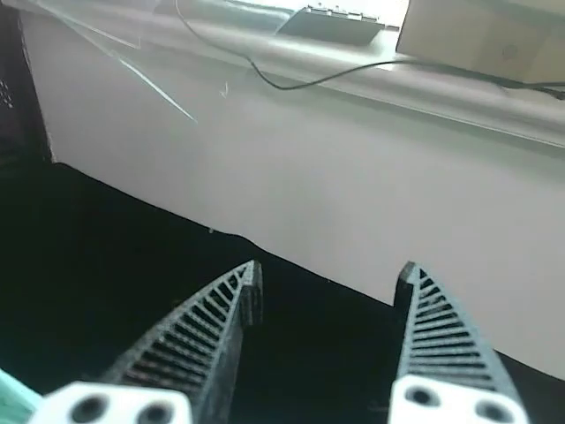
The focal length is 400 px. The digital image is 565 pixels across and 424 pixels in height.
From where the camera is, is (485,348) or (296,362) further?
(296,362)

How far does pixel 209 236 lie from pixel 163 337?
1.555ft

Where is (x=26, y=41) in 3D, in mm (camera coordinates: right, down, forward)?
(-389, -250, 579)

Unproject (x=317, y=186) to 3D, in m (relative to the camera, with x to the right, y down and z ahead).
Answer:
(0.028, -0.028, 0.446)

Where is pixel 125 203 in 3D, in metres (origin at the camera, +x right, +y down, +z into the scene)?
(-0.253, -0.013, 0.608)

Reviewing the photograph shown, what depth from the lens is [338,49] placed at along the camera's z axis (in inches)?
14.36

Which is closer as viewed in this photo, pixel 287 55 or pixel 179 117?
pixel 287 55

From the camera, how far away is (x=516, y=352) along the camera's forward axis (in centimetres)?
42.6

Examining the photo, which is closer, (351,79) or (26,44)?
(351,79)

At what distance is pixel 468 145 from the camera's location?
1.132 ft

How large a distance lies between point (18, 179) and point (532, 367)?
754 mm

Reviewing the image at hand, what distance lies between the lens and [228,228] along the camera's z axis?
0.557m

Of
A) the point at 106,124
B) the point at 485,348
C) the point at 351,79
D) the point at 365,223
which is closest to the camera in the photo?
the point at 485,348

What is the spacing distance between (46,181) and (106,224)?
0.162 metres

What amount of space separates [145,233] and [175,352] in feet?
1.629

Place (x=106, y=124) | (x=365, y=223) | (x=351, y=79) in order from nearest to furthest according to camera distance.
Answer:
(x=351, y=79), (x=365, y=223), (x=106, y=124)

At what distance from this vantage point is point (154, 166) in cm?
57.0

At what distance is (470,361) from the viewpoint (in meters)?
0.087

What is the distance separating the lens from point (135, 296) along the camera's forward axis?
1.520 feet

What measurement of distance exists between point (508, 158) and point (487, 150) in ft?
0.058

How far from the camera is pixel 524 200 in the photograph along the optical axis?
346mm

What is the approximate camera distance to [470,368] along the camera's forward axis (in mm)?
85

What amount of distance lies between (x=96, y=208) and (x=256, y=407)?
1.275 feet
